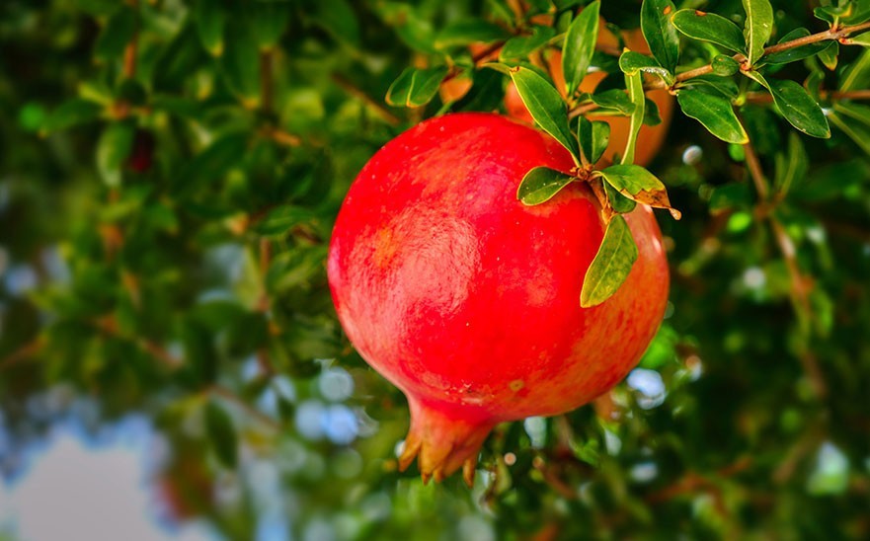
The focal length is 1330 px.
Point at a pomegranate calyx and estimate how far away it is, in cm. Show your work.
Location: (443, 440)
Edges: (405, 442), (485, 439)
Size in the image = √((485 - 405)² + (442 - 439)²) = 80 px
Real size ≈ 2.3 cm
Depth = focal length × real size / size in the image = 1330 × 2.3 / 80 = 38.2 cm
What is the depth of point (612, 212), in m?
0.33
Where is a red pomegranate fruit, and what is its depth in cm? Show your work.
Location: (482, 285)
Edges: (402, 134), (553, 413)
Size in the image = √((553 - 402)² + (413 - 134)²) = 317 px
Real size ≈ 8.2 cm
Depth = focal length × real size / size in the image = 1330 × 8.2 / 317 = 34.4 cm
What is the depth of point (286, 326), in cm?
48.6
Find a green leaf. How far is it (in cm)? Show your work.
Location: (635, 114)
Edges: (630, 163), (638, 71)
Size in the image = √((638 - 630)² + (163 - 71)²) = 92 px
Real size ≈ 2.3 cm
Depth = focal length × real size / size in the image = 1330 × 2.3 / 92 = 33.2 cm
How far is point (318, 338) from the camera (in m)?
0.47
